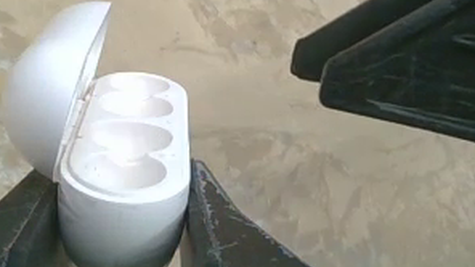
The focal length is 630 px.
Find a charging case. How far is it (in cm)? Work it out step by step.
Location: (108, 135)
Endpoints: (51, 23), (169, 257)
Size in the image = √((169 − 51)² + (257 − 23)²) = 262 px
Physical size ≈ 5.0 cm
Depth = focal length × physical size ÷ size in the image = 630 × 5.0 ÷ 262 = 12.0 cm
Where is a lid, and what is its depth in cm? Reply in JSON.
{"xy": [55, 71], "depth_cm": 10.9}
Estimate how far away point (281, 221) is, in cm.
33.5
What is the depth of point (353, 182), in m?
0.39
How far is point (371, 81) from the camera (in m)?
0.16
